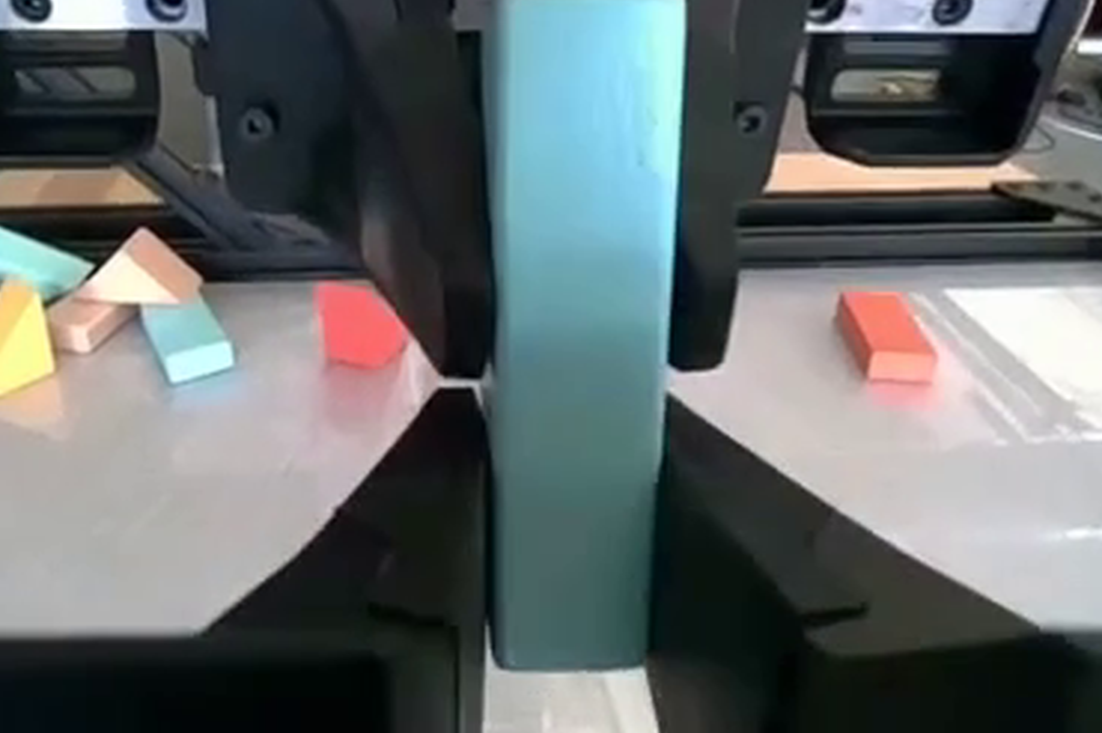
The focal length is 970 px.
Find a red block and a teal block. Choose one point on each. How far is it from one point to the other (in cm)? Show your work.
Red block: pixel (367, 338), depth ≈ 46.1 cm
Teal block: pixel (579, 43), depth ≈ 8.0 cm
Offset across the image ≈ 6.7 cm
Depth offset = 46.1 - 8.0 = 38.1 cm
Distance = sqrt(offset across the image^2 + depth offset^2) = sqrt(6.7^2 + 38.1^2) = 38.7 cm
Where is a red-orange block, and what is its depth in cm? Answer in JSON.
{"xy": [892, 344], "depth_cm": 45.7}
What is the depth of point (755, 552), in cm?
6.8
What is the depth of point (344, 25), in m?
0.117
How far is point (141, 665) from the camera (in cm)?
3.4
